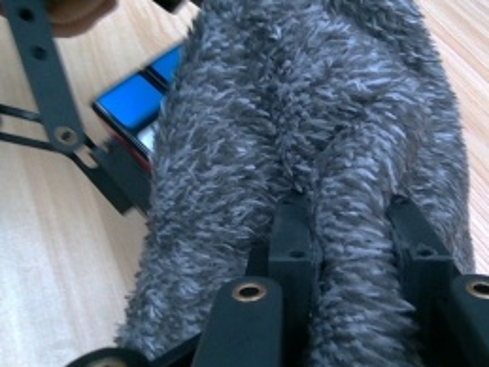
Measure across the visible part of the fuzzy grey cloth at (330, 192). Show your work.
Real size ~ 8.3 cm
Edge pixels: (151, 158), (467, 218)
Size in pixels = sqrt((467 - 151)**2 + (218 - 158)**2) = 322 px
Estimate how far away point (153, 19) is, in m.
0.312
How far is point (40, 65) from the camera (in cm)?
11.2
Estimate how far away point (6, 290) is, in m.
0.188
